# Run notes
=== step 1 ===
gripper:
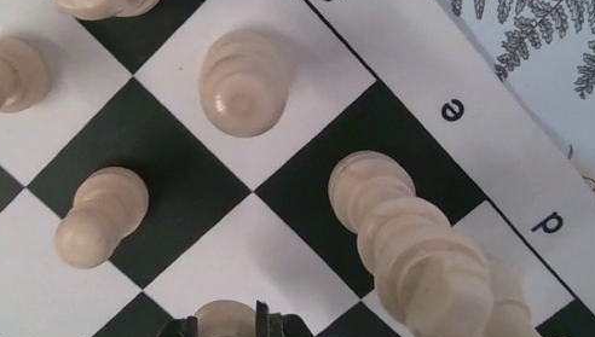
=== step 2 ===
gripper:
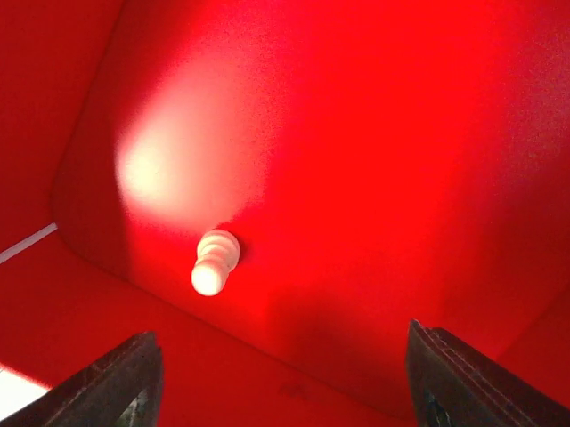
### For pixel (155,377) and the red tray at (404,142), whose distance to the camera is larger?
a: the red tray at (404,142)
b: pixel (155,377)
a

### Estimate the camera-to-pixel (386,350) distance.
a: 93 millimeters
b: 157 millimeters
b

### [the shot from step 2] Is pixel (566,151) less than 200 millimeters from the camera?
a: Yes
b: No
a

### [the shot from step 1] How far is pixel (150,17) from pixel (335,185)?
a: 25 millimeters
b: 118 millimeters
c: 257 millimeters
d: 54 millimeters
d

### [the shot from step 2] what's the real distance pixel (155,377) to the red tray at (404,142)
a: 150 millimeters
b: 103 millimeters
b

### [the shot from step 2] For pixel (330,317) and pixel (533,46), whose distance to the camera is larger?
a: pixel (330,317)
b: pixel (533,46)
a

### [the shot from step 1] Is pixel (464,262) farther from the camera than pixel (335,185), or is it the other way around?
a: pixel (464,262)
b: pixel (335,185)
b

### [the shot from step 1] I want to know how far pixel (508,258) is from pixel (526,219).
10 millimeters

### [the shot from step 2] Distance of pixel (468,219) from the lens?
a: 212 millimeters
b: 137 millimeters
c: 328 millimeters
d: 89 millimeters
b

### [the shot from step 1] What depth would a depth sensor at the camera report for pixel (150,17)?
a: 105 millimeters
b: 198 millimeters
a

